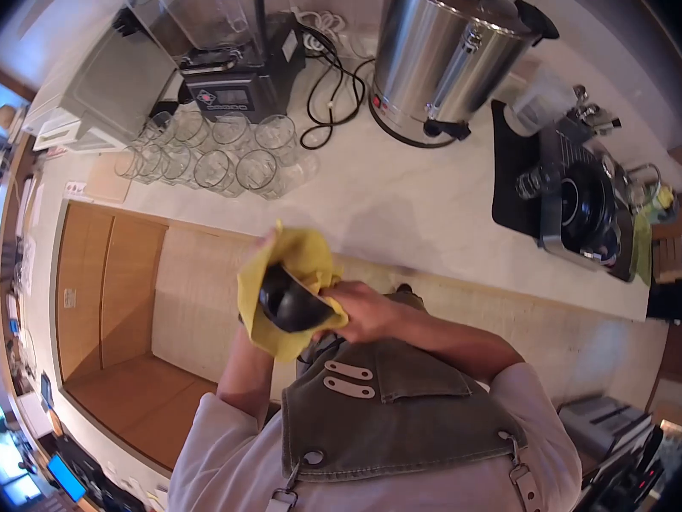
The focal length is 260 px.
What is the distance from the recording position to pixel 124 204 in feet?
1.96

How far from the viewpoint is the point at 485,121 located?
59.1 centimetres

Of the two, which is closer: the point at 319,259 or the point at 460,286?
the point at 319,259

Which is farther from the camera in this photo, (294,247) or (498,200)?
(498,200)

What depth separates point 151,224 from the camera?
1.25 m

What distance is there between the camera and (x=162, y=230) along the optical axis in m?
1.42

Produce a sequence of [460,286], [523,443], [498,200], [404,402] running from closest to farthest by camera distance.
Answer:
1. [523,443]
2. [404,402]
3. [498,200]
4. [460,286]

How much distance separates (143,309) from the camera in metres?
1.27

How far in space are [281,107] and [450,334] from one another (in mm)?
586

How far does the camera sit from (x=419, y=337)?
341mm

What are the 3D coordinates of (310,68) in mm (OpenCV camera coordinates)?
(-81, -520, 589)

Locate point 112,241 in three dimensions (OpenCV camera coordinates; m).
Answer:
(-1.195, -0.081, 0.980)

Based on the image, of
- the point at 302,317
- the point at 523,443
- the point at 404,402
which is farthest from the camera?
the point at 302,317

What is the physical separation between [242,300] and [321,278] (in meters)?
0.09

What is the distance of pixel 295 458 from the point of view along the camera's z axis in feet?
0.60

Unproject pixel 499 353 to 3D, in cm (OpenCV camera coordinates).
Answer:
(25.5, 15.5, 34.4)

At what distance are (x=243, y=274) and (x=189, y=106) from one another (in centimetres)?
67.2

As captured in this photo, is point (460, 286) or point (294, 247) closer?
point (294, 247)

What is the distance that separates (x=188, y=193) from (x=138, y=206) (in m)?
0.21

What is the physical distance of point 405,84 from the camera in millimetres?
446

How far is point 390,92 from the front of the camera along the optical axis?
48.1 cm

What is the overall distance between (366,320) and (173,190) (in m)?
0.60

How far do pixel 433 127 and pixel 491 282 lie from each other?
1.296ft
